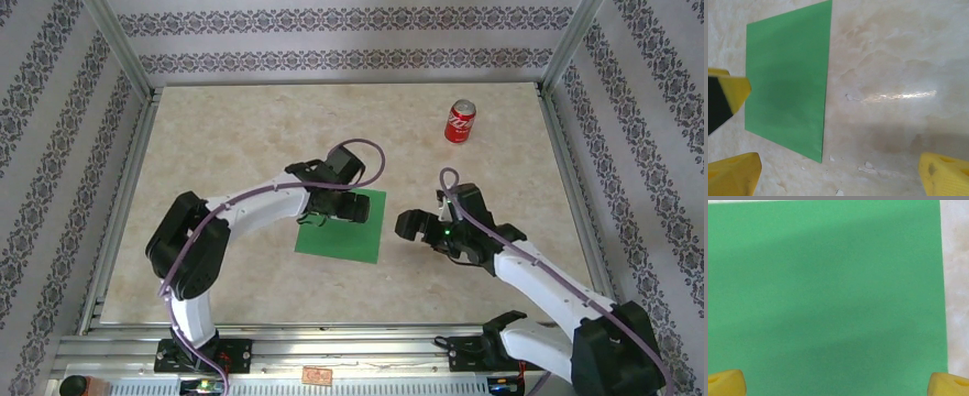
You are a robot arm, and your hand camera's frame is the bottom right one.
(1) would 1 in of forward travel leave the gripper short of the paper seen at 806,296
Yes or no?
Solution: yes
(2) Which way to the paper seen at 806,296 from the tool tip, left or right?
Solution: left
